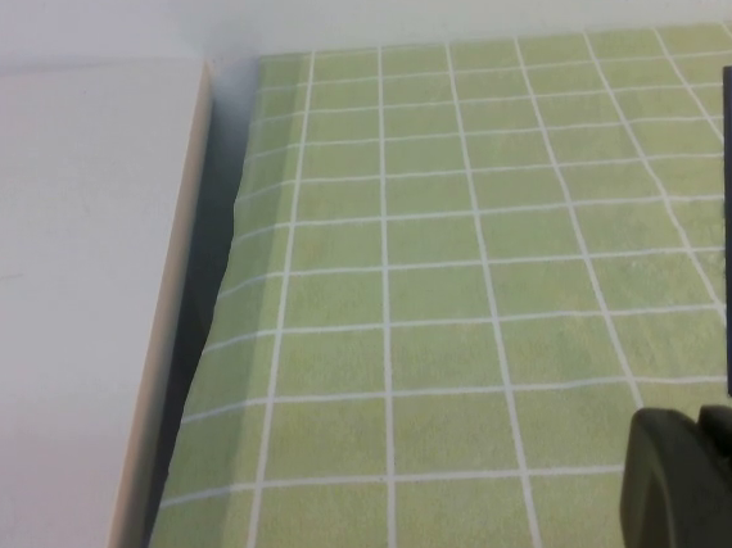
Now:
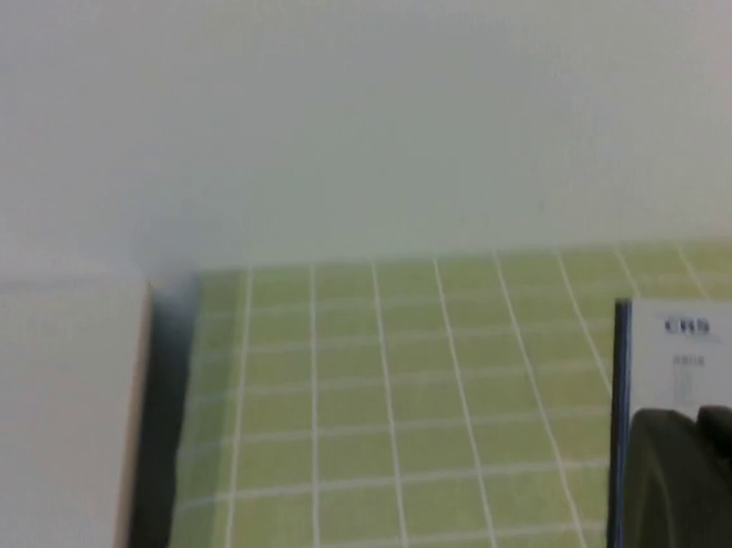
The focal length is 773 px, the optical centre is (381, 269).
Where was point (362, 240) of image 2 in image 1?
[435, 14]
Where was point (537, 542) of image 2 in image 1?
[639, 261]
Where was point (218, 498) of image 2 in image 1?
[278, 226]
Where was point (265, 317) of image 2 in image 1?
[328, 88]
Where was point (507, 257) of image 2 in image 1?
[598, 35]
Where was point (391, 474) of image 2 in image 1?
[468, 208]
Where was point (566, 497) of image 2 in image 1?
[673, 224]
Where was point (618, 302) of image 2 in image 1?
[726, 67]
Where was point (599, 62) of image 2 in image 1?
out of view
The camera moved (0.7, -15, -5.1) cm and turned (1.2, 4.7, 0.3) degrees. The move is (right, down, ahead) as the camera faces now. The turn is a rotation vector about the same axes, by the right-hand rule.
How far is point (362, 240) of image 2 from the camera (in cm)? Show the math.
Same point in image 1: (435, 14)
Lens distortion: small
Without the rotation = (435, 14) rotated by (-1.2, -4.7, -0.3) degrees = (370, 32)
Disparity in y = 32 - 240 = -208 px
Pixels from centre = 32 - 269 = -237 px
Depth = (focal length * move down - pixels from centre * move ahead) / disparity = (773 * (-15) - (-237) * (-5.1)) / (-208) = (-11595 - 1208.7) / (-208) = -12803.7 / (-208) = 61.6 cm
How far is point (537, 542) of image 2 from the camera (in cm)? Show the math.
Same point in image 1: (639, 261)
Lens distortion: small
Without the rotation = (639, 261) rotated by (-1.2, -4.7, -0.3) degrees = (570, 276)
Disparity in y = 276 - 542 = -266 px
Pixels from centre = 276 - 269 = 7 px
Depth = (focal length * move down - pixels from centre * move ahead) / disparity = (773 * (-15) - 7 * (-5.1)) / (-266) = (-11595 - (-35.7)) / (-266) = -11559.3 / (-266) = 43.5 cm
